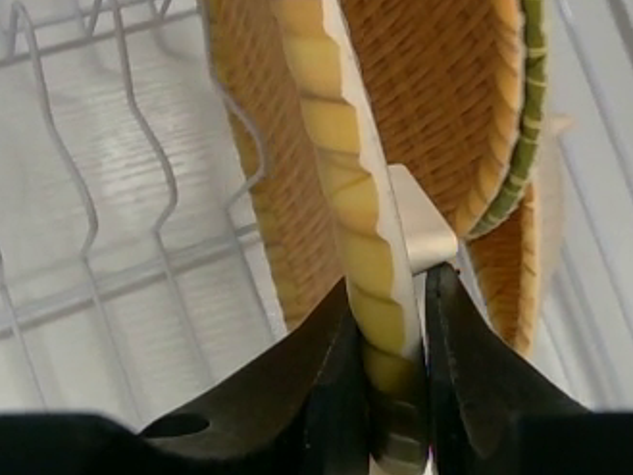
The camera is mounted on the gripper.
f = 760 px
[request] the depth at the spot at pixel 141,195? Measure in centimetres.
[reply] 36.0
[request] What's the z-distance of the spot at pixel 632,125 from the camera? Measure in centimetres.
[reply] 40.5
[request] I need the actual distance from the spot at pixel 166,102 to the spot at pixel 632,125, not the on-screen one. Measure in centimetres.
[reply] 24.9
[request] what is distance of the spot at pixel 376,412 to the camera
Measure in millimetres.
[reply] 119
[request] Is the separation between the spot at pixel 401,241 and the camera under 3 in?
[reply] nope
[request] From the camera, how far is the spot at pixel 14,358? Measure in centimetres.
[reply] 34.6
